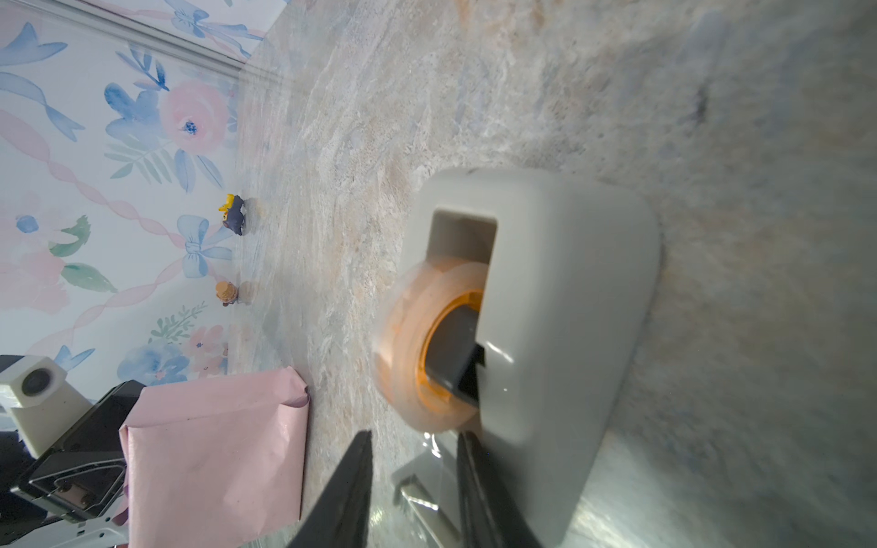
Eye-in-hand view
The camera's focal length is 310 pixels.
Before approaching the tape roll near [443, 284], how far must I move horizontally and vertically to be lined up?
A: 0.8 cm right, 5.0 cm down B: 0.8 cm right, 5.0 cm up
B
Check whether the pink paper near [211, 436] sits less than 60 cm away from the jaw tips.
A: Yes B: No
A
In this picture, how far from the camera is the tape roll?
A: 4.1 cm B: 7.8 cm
B
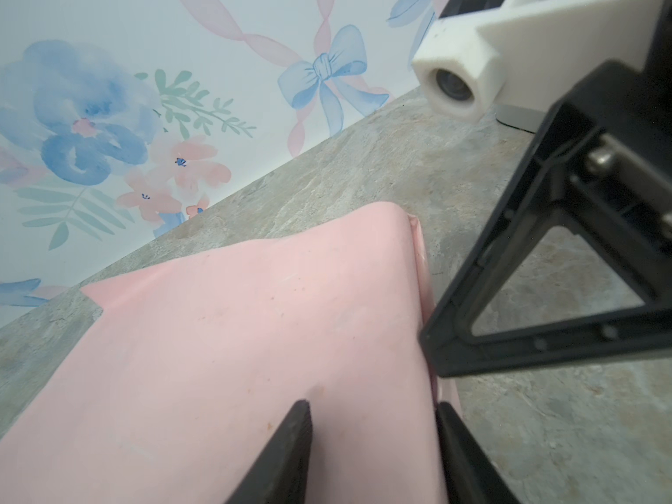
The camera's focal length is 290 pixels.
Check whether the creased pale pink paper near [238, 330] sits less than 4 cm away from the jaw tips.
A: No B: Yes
A
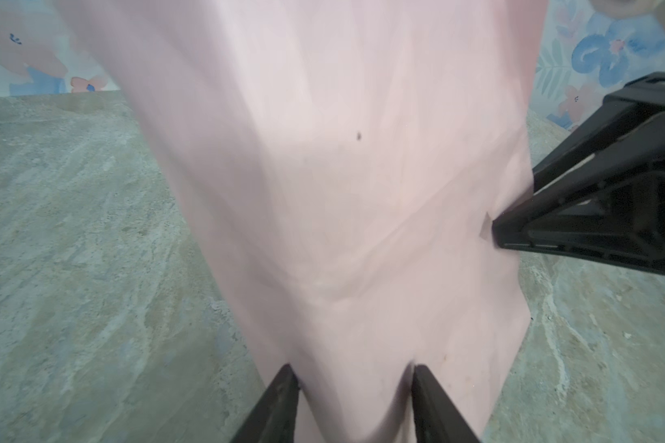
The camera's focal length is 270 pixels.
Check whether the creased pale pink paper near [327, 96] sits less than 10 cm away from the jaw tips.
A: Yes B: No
A
